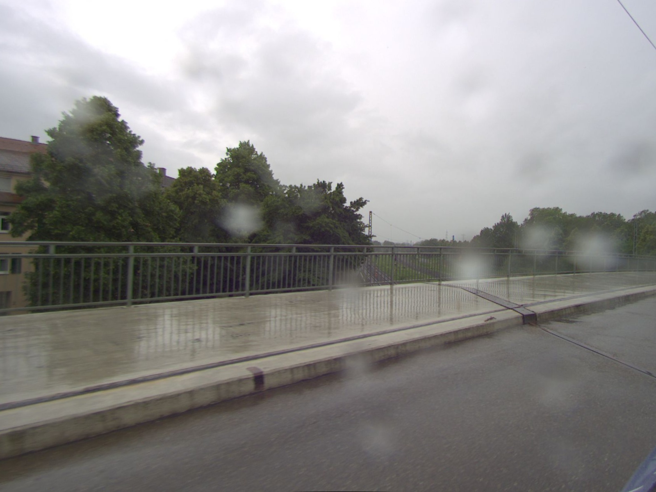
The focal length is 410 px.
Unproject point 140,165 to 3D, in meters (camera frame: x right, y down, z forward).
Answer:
(-13.89, -5.75, 30.67)

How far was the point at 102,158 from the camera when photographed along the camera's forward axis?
90.6 feet

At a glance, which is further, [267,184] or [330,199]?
[267,184]

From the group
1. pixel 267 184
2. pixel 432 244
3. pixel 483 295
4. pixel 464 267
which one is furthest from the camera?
pixel 267 184

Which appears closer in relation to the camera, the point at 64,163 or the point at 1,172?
the point at 64,163

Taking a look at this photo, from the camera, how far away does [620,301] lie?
1146 cm

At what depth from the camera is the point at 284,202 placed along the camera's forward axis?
113 ft

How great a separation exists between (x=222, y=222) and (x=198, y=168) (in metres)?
5.51

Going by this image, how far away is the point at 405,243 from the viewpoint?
12464 millimetres

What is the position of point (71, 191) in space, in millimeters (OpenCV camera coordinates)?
(-16327, -3368, 26576)

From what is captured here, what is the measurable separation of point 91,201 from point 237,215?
18.5 meters

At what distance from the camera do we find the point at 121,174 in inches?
1113

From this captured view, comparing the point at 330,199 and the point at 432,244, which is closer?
the point at 432,244

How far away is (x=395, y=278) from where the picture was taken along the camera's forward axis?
12.3m

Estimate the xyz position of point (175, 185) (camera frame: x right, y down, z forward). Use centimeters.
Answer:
(-1418, -541, 3857)

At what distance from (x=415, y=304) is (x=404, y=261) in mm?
4194

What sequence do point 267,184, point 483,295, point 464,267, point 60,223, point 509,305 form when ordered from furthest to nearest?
1. point 267,184
2. point 60,223
3. point 464,267
4. point 483,295
5. point 509,305

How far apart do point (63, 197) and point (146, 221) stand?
496 centimetres

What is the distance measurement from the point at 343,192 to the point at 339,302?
29257 mm

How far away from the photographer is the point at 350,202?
37832mm

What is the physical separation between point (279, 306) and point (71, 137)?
976 inches

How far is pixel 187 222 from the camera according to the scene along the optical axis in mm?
37569

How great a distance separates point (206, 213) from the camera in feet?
131
